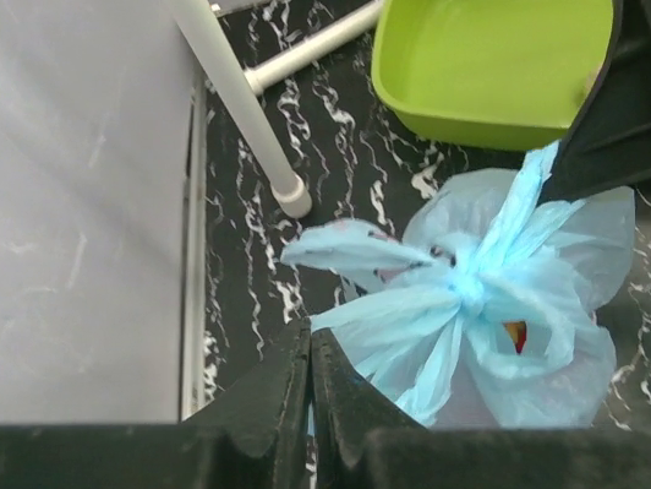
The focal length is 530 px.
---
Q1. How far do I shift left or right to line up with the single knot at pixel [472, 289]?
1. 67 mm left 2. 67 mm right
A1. 2. 67 mm right

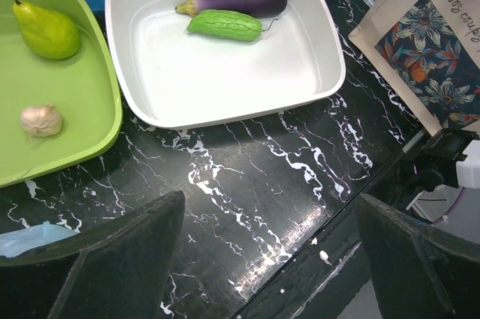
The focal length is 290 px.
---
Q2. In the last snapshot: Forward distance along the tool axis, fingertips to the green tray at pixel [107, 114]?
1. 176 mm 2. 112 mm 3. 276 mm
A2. 3. 276 mm

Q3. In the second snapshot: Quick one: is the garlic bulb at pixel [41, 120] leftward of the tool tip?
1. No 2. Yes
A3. 2. Yes

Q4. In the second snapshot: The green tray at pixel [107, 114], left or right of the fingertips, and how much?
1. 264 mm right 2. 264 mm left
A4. 2. 264 mm left

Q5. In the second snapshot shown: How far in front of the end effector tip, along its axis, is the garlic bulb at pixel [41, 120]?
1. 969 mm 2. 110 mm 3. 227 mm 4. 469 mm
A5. 3. 227 mm

